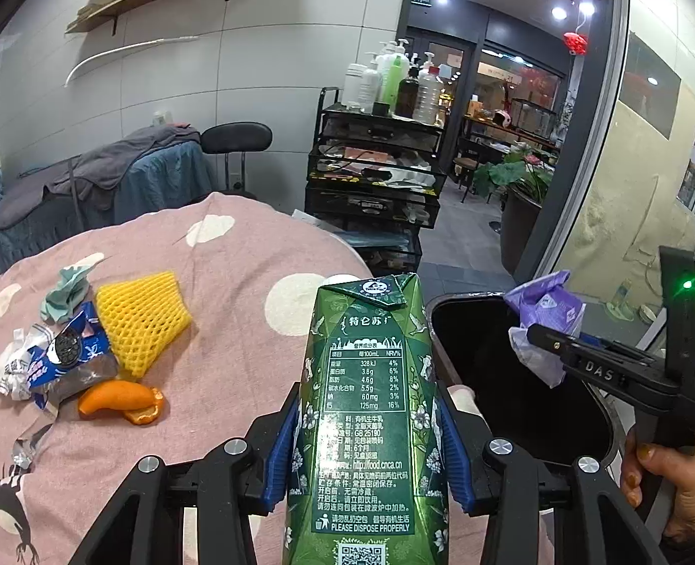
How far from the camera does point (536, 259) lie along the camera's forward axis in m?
1.489

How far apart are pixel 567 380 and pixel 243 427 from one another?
399 millimetres

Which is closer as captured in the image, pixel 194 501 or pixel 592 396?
pixel 194 501

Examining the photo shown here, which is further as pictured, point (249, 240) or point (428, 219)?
point (428, 219)

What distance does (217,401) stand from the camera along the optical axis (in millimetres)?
217

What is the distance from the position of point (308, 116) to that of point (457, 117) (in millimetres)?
3384

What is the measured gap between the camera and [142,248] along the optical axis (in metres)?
0.321

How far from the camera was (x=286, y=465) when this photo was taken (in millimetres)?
79

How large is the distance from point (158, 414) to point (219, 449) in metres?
0.189

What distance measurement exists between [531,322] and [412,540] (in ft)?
0.773

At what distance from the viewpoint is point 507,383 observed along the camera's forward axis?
0.443m

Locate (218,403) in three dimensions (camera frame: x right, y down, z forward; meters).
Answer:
(-0.104, 0.093, 0.215)

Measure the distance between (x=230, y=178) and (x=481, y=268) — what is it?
64.68 inches

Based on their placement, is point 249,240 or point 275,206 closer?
point 249,240

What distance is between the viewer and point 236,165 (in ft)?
3.998

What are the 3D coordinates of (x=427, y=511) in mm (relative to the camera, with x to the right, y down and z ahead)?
(21, 61, 64)

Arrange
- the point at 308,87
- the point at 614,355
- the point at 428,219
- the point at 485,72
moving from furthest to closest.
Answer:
the point at 485,72, the point at 308,87, the point at 428,219, the point at 614,355

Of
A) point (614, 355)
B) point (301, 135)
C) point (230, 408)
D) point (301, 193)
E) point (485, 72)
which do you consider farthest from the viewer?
point (485, 72)

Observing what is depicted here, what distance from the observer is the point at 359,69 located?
0.794 metres

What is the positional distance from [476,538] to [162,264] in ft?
1.197

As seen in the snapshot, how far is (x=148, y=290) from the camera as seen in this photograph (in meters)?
0.243

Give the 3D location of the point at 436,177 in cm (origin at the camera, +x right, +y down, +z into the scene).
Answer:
(22.0, -26.9, 72.9)

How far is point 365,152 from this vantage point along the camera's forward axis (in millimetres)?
725
